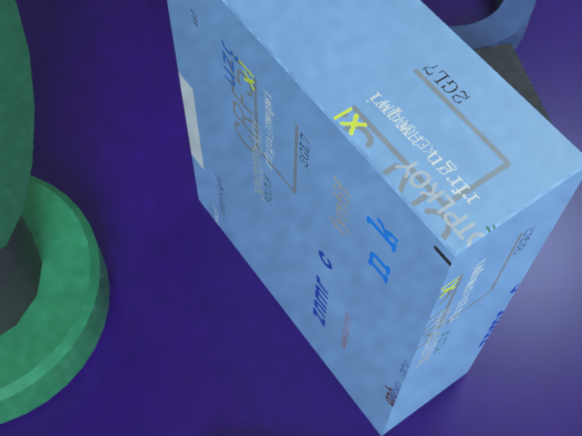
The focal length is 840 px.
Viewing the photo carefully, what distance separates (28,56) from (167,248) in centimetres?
15.5

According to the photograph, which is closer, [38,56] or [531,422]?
[531,422]

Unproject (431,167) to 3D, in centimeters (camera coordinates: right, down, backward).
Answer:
(4.3, -1.5, -25.4)

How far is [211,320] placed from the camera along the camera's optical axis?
1.439 ft

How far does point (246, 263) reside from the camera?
0.455m

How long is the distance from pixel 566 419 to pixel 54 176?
30.6 cm

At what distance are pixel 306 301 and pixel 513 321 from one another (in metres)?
0.120

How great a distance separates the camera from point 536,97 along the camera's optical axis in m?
0.421

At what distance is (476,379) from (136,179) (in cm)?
21.8

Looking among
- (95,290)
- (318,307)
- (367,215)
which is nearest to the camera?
(367,215)

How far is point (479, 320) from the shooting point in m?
0.339

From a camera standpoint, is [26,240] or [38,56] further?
[38,56]

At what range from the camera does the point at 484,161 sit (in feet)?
0.839

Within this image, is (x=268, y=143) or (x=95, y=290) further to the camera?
(x=95, y=290)

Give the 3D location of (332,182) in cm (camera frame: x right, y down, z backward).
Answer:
(1.4, -1.2, -29.0)

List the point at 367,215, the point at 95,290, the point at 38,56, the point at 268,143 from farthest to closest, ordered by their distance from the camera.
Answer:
the point at 38,56 → the point at 95,290 → the point at 268,143 → the point at 367,215

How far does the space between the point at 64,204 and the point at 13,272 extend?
65 mm

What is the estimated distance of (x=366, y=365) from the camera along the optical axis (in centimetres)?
36.8

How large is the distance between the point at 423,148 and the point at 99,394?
238 mm

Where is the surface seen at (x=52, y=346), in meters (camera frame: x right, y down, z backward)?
(-0.112, 0.060, -0.394)

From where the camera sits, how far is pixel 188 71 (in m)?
0.363

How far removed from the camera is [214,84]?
34.2 centimetres

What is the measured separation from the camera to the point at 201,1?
0.999ft
